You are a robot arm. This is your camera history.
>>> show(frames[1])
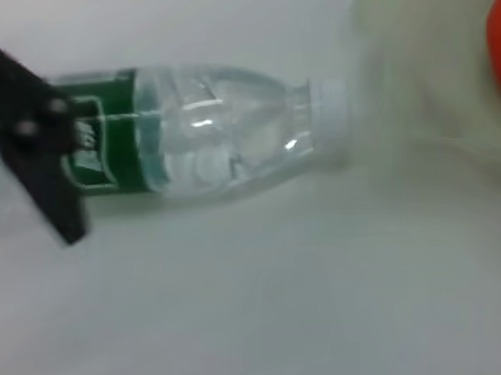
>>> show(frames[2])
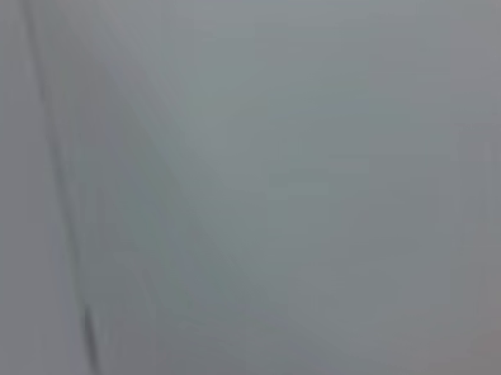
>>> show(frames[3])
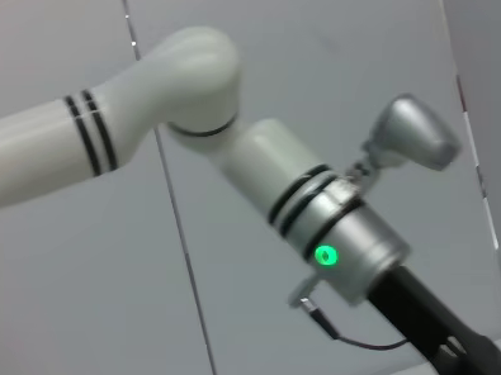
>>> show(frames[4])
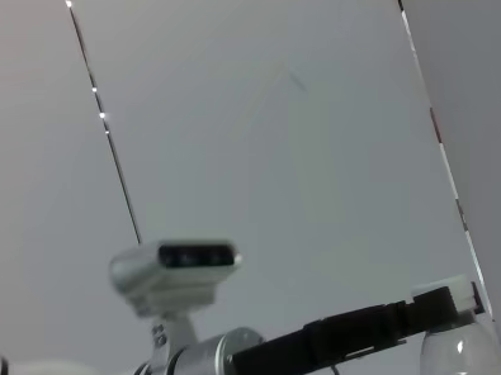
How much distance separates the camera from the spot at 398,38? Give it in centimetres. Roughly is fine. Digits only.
98
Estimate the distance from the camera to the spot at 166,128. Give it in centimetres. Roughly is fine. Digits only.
89
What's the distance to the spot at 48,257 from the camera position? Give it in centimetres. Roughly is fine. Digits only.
85
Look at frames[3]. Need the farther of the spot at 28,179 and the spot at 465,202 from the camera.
spot at 465,202
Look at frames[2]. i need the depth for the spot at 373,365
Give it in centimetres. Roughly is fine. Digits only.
58
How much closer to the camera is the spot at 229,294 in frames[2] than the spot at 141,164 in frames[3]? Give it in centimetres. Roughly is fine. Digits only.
28
